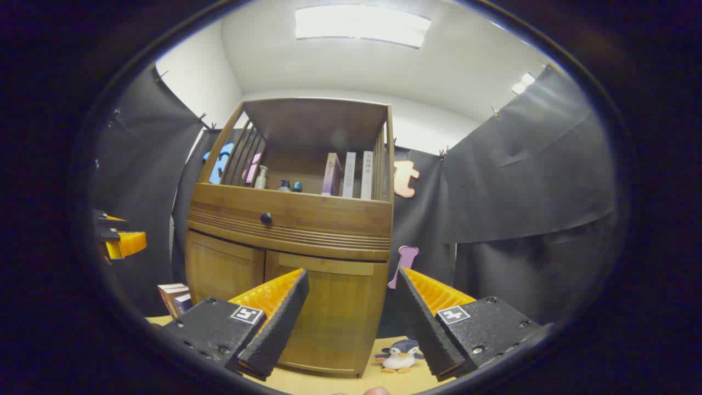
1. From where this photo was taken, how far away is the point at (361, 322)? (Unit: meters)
0.323 m
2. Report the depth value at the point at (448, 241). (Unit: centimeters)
92.8 cm
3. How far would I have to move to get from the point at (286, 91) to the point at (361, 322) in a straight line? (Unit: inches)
116.9 in
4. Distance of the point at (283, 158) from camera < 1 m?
Yes
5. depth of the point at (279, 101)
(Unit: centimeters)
54.8 cm
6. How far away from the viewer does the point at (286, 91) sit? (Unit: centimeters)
203.5 cm
